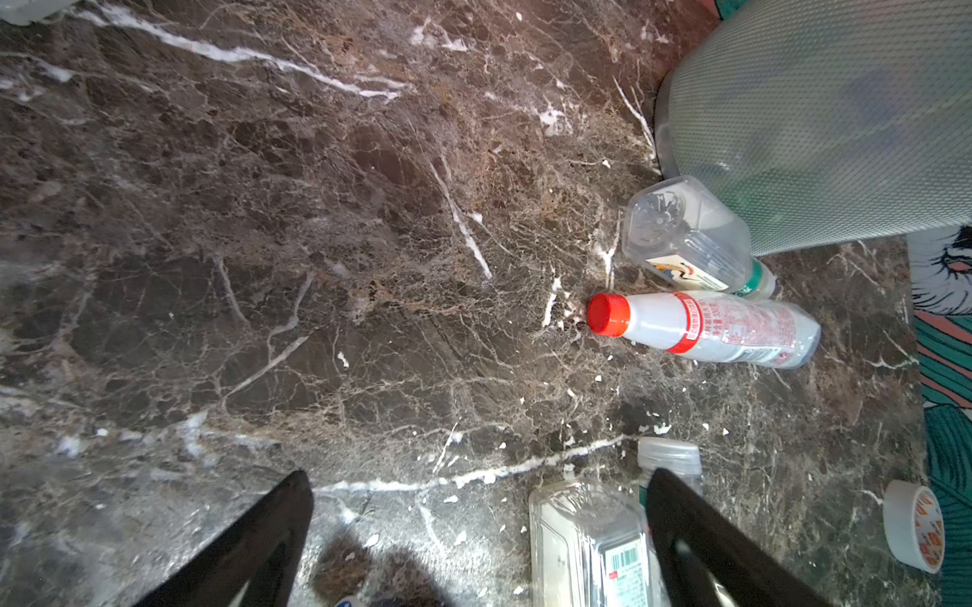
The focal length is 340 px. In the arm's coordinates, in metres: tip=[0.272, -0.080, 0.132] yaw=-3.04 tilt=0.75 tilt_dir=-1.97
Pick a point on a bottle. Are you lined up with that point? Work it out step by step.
Bottle: at (683, 234)
Spot straight below the gripper: (387, 420)
Offset right in the image ≈ 0.196 m
Offset up in the image ≈ 0.117 m
Image right, in the arm's axes = (cos(yaw), sin(yaw)) = (cos(-3.04), sin(-3.04)) = (-0.995, -0.101)
Image up, in the arm's axes = (-sin(yaw), cos(yaw)) = (0.101, -0.995)
Move = offset right * image right + offset up * image up = 0.196 * (-0.995, -0.101) + 0.117 * (0.101, -0.995) = (-0.183, -0.136) m
New position = tip + move = (0.272, -0.080) + (-0.183, -0.136) = (0.089, -0.216) m
Distance to move = sqrt((-0.183)^2 + (-0.136)^2) = 0.228 m
Lined up (within 0.02 m)? 0.228 >= 0.02, so no
